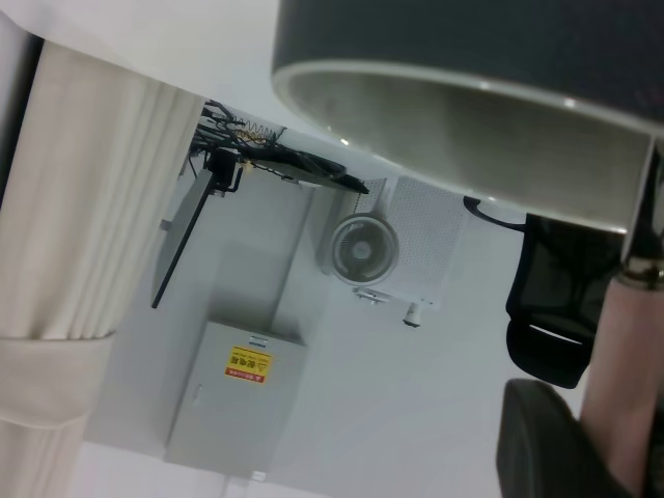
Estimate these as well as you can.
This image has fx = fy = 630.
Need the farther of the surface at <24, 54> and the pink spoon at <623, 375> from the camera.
the surface at <24, 54>
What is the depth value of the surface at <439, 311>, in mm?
2954 millimetres
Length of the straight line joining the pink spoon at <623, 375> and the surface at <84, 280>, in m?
0.681 metres
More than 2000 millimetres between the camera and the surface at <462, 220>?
yes
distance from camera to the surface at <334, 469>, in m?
2.966 metres
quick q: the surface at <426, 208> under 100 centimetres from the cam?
no
